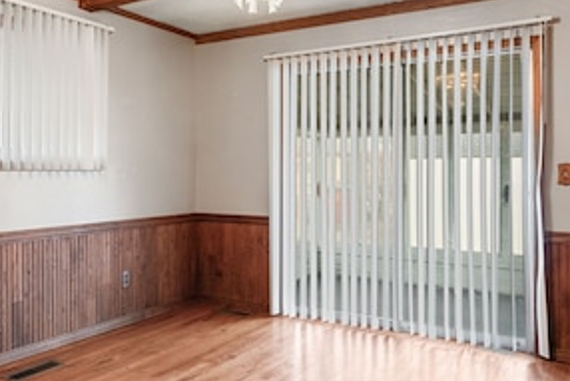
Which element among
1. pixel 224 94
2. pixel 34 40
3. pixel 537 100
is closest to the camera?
pixel 34 40

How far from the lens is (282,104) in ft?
16.3

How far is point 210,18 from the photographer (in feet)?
15.8

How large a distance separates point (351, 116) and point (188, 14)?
5.07ft

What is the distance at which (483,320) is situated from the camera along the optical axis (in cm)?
444

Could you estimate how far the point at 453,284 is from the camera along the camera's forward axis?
4.50 meters

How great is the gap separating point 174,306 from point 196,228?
0.76 m

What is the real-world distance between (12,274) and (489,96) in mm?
3444

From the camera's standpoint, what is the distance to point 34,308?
368 cm

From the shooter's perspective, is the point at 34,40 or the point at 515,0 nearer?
the point at 34,40

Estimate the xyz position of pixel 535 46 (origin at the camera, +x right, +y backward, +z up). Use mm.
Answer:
(1605, -4302, 968)

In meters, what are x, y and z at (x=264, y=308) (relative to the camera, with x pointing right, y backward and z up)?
(-0.22, -5.17, -1.02)

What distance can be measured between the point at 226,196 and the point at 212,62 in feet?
4.08

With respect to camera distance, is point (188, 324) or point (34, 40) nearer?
point (34, 40)

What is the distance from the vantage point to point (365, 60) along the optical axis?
4.66 meters

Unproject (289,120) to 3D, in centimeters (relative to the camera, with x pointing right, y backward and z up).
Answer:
(1, -494, 59)

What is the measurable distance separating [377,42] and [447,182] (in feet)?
3.79

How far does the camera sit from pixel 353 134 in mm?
4709

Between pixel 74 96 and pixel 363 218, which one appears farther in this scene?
pixel 363 218

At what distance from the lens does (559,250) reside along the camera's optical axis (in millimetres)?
4283

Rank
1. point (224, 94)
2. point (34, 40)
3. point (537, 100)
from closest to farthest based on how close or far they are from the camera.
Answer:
point (34, 40) < point (537, 100) < point (224, 94)

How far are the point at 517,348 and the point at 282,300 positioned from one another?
1.70m

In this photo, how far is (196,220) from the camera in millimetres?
5408
